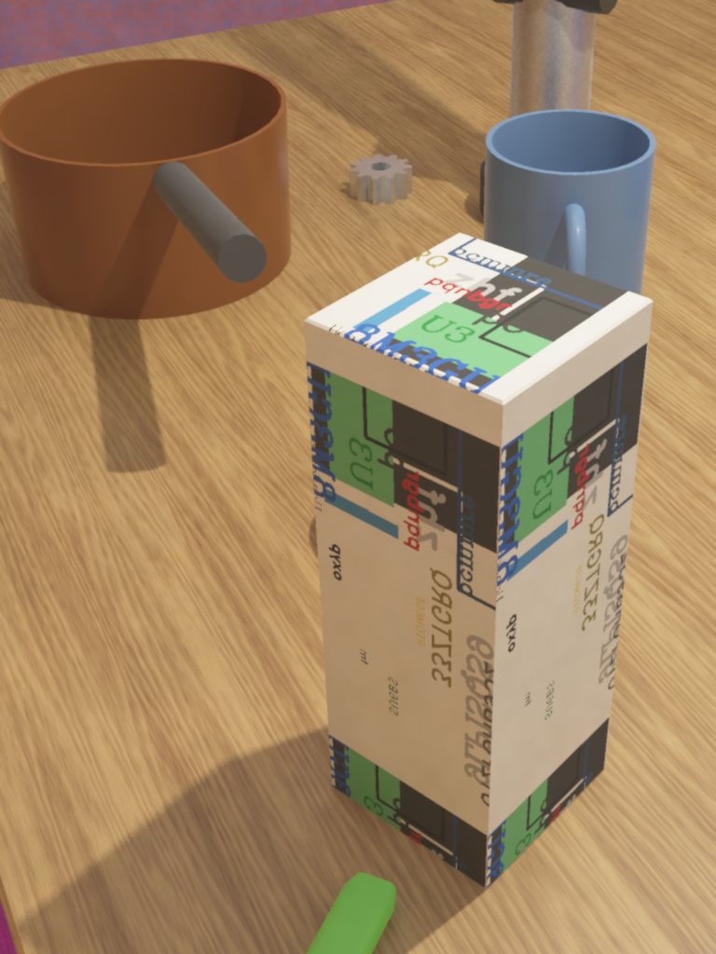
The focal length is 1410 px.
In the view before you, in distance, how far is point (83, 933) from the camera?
0.470 metres

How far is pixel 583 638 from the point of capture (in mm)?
461

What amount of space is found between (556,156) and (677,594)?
29.2 centimetres

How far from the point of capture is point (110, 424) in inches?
28.45

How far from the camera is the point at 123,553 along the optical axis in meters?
0.635

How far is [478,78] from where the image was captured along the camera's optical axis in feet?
3.650

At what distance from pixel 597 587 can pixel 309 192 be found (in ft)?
1.816

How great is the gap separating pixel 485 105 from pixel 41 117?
1.166 ft

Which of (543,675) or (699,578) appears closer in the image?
(543,675)

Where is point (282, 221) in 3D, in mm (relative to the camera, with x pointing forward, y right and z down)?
(840, -45, -153)

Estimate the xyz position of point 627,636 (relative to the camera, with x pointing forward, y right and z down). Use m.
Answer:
(0.580, 0.111, 0.066)

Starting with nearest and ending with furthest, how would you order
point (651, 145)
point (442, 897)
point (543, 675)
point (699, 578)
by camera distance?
point (543, 675)
point (442, 897)
point (699, 578)
point (651, 145)

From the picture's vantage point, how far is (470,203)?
0.925 meters

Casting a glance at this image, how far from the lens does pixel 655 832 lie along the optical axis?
0.497m

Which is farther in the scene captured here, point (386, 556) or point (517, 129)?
point (517, 129)

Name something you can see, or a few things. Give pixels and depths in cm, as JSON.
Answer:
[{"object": "mug", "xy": [571, 201], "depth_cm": 70.6}, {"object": "pot", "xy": [122, 211], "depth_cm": 77.0}]

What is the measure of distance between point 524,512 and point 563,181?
346 mm

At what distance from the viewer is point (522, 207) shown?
718mm
